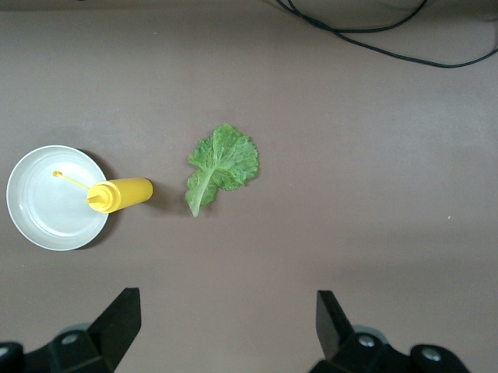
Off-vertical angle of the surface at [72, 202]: 90 degrees
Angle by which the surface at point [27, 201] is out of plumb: 68 degrees
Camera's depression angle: 86 degrees
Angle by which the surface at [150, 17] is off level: 0 degrees
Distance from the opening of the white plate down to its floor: 0.020 m
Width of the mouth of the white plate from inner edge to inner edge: 0.180 m
